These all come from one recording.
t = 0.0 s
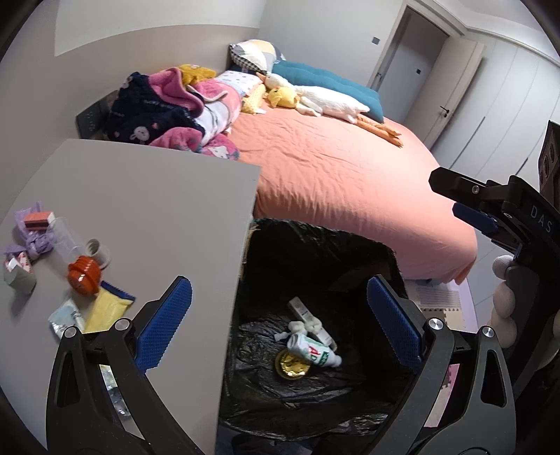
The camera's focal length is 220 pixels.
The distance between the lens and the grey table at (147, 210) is 9.8 inches.
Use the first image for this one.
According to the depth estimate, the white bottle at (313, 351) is 15.5 inches from the camera.
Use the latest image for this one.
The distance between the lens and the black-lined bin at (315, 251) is 17.4 inches.
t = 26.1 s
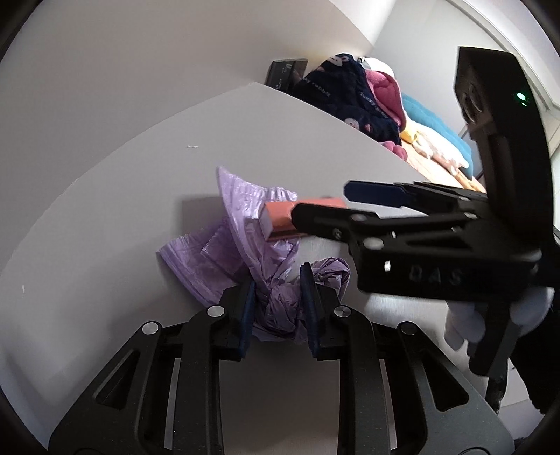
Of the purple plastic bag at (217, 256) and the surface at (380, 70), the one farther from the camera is the surface at (380, 70).
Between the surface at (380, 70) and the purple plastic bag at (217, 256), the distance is 73.8 inches.
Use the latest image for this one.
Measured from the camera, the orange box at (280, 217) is 4.9 inches away.
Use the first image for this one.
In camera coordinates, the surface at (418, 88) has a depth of 114.5 inches.
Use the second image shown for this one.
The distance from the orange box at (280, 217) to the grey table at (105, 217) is 4.9 inches.
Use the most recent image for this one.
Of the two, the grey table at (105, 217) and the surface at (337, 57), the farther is the surface at (337, 57).
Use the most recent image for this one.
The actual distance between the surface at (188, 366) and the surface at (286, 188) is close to 6.0 inches.
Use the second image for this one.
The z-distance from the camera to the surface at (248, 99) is 10.4 inches.
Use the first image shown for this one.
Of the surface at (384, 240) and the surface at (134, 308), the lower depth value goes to the surface at (134, 308).
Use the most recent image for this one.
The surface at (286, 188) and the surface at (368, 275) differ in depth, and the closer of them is the surface at (368, 275).
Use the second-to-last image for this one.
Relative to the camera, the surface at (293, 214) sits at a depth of 32.1 inches.
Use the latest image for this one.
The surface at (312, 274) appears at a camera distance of 4.1 inches.
